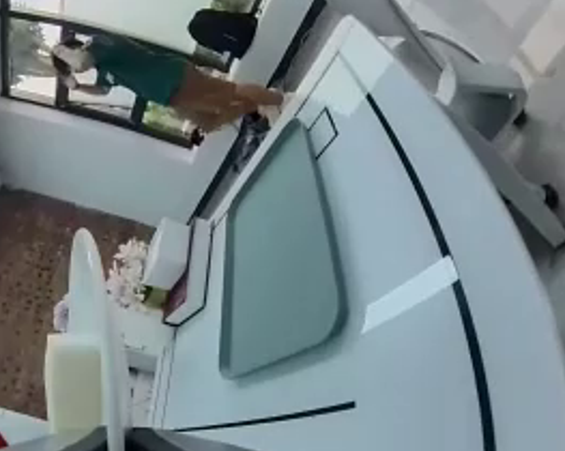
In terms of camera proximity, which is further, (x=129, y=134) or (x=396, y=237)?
(x=129, y=134)

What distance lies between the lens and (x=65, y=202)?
335.0 centimetres

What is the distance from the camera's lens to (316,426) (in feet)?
0.948

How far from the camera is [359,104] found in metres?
0.416

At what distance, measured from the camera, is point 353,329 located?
0.310 m

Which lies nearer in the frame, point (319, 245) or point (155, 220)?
point (319, 245)

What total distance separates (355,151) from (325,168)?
0.053 m

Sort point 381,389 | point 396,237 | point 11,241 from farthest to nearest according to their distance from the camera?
1. point 11,241
2. point 396,237
3. point 381,389

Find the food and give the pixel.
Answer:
(74,383)

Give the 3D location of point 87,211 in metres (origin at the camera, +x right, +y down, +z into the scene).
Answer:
(-2.287, -0.235, 3.450)

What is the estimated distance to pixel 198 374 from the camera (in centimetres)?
54.6

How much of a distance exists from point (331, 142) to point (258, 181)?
0.622ft

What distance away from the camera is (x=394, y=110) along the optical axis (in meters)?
0.362

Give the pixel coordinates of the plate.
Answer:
[89, 306]

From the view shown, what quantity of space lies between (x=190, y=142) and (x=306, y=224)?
327.4cm

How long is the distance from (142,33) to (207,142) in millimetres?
1173

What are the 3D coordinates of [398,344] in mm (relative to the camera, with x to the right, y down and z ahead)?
(96, 89, 264)

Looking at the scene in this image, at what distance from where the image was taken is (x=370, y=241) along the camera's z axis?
335mm

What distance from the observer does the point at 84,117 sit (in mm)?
2923
